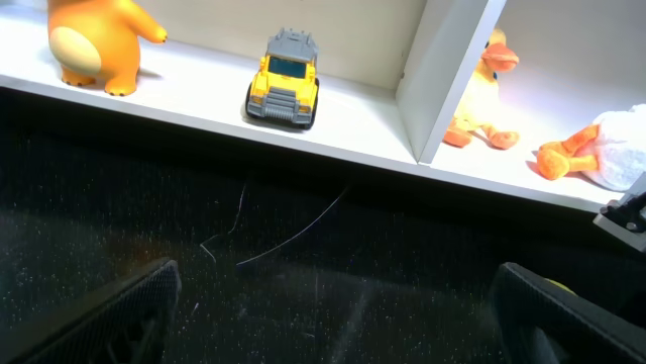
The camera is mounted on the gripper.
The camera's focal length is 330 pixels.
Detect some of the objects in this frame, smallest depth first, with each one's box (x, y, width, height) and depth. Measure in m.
1. orange dinosaur figurine: [48, 0, 120, 96], 0.252 m
2. yellow toy truck: [245, 28, 74, 101], 0.274 m
3. white orange plush toy: [537, 104, 109, 87], 0.317 m
4. yellow duck plush toy: [444, 28, 76, 122], 0.349 m

